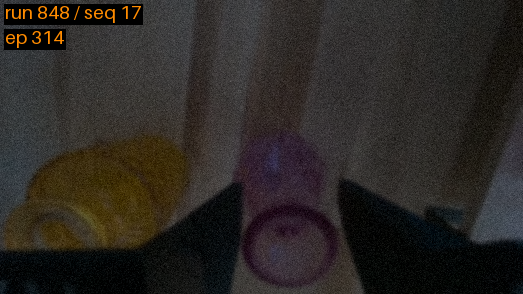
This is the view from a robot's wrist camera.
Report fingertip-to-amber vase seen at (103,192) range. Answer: Around 91 millimeters
